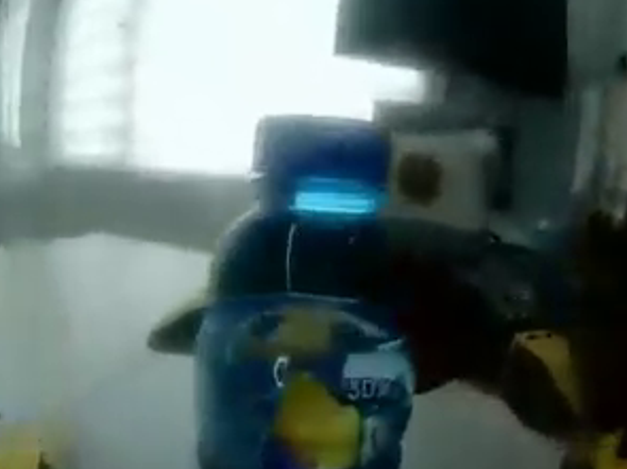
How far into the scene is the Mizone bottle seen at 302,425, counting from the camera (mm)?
Roughly 105 millimetres.
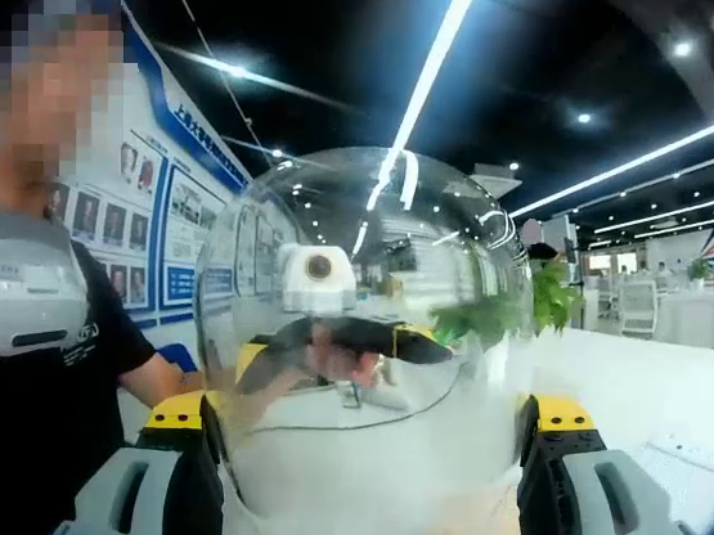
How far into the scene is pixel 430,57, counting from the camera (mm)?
Roughly 1497 millimetres.
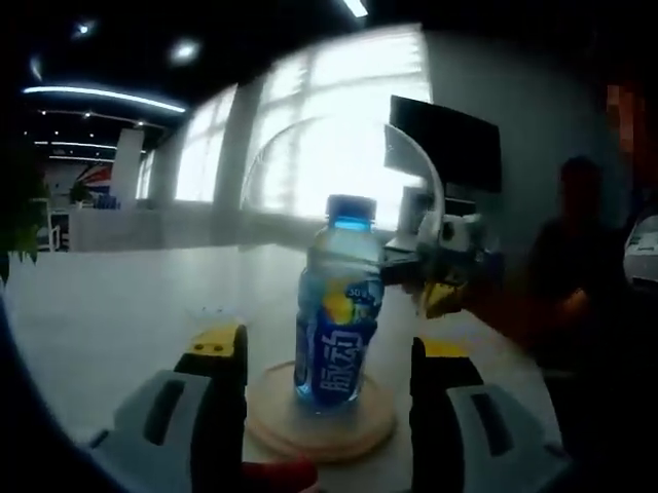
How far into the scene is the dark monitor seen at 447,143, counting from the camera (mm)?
Roughly 835 millimetres.
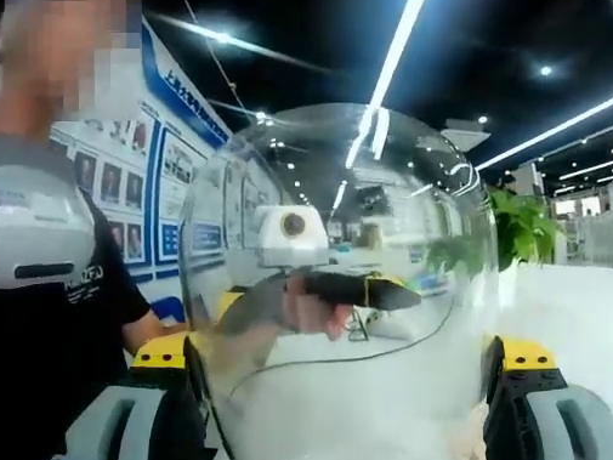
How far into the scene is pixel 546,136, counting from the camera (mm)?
Roughly 2639 millimetres.
